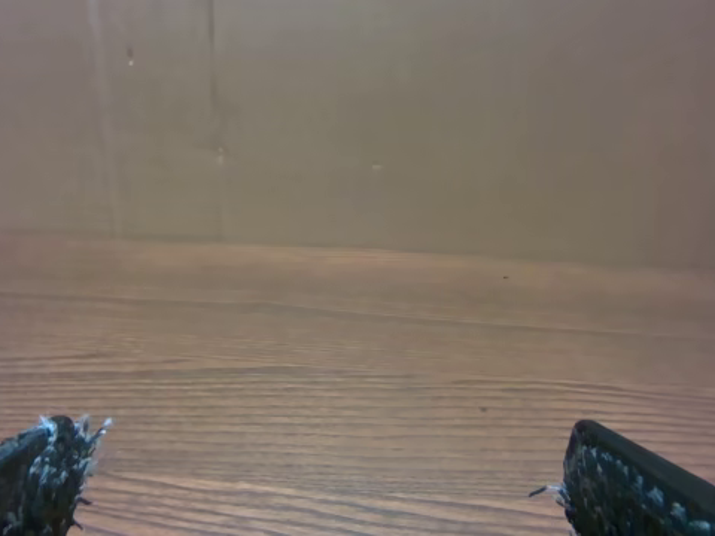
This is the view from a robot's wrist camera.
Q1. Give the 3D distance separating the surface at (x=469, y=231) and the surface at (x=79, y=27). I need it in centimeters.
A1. About 52.4 cm.

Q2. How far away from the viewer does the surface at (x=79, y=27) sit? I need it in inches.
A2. About 20.9 in.

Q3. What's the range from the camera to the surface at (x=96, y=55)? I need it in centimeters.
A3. About 54.2 cm.

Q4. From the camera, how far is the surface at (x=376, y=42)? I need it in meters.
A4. About 0.539 m.

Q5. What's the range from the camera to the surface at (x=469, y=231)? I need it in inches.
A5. About 24.8 in.

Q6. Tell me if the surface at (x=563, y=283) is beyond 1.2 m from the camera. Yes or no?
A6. No.

